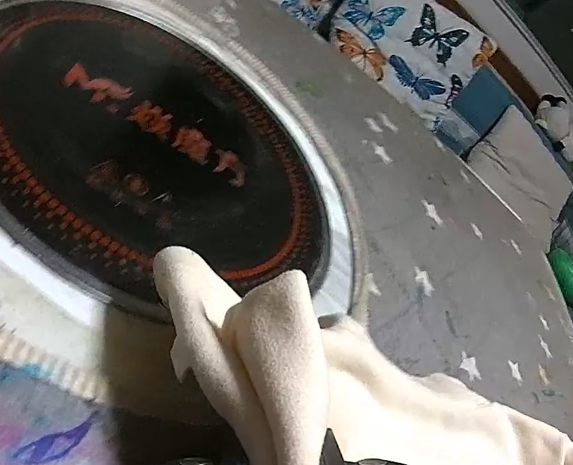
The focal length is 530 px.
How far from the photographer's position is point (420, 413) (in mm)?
228

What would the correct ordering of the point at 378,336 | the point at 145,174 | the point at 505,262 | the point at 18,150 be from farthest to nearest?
the point at 505,262 → the point at 378,336 → the point at 145,174 → the point at 18,150

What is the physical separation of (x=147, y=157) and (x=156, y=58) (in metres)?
0.10

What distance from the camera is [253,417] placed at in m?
0.14

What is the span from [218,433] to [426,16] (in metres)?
1.87

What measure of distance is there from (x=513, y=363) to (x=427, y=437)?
0.21 meters

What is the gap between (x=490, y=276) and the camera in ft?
1.59

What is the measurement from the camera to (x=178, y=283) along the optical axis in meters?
0.16

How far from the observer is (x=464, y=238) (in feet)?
1.60

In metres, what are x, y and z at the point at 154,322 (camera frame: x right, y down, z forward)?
(-0.048, 0.032, 0.186)

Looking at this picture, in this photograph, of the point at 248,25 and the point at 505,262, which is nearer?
the point at 248,25

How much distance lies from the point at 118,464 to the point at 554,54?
3.26 meters

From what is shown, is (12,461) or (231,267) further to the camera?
(231,267)

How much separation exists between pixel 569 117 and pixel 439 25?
3.203 ft

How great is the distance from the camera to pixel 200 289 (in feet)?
0.54

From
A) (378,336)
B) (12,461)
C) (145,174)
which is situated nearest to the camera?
(12,461)

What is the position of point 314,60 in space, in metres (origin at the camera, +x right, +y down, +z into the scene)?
(0.027, -0.169, 0.492)

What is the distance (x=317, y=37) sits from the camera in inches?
21.70

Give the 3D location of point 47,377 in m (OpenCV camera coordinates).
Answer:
(-0.072, 0.042, 0.142)

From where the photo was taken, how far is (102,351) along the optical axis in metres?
0.16

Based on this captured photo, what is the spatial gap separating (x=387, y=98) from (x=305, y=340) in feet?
1.62

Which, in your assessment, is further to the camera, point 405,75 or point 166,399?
point 405,75

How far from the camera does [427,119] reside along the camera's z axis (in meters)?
1.96
